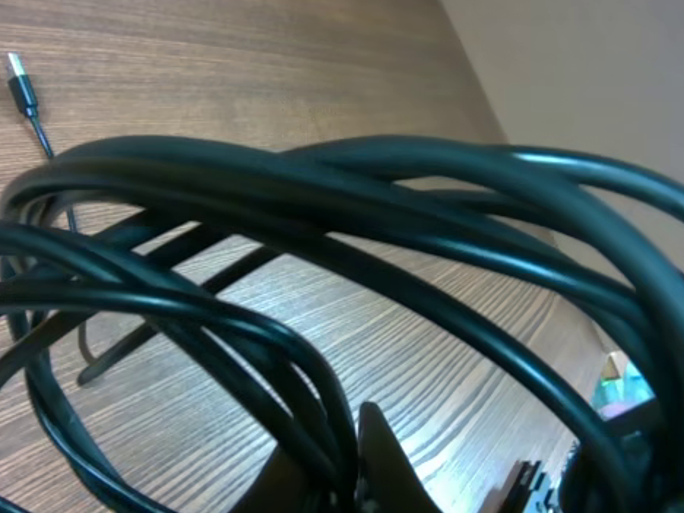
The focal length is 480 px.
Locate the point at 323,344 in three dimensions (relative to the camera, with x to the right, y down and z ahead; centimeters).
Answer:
(-1.4, 6.9, 37.3)

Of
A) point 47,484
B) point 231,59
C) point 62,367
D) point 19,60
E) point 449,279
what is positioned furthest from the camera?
point 449,279

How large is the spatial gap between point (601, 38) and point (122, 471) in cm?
80.1

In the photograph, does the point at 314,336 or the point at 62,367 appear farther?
the point at 314,336

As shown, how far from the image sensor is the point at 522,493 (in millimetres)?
469

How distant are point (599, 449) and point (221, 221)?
5.9 cm

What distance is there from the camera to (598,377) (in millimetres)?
752

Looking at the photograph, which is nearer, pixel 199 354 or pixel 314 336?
pixel 199 354

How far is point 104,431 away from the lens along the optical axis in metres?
0.248

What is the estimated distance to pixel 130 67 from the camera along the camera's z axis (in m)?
0.334

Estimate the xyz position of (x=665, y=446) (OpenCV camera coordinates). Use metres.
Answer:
(0.043, 0.025, 0.062)

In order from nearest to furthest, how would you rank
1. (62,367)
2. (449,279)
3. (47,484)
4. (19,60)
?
1. (47,484)
2. (62,367)
3. (19,60)
4. (449,279)

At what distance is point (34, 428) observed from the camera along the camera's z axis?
0.227 metres

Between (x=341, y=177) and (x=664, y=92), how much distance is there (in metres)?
0.797

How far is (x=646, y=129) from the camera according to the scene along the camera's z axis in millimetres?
694

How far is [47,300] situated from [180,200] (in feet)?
0.080

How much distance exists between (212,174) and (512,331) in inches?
23.38

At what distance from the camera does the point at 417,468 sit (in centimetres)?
40.0

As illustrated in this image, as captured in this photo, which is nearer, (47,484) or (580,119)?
(47,484)

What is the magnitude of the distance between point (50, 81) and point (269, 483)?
31.7 cm

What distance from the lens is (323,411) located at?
0.080m

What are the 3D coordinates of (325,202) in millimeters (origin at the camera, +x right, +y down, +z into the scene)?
(-2, -7, 60)

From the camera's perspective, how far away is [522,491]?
0.472m
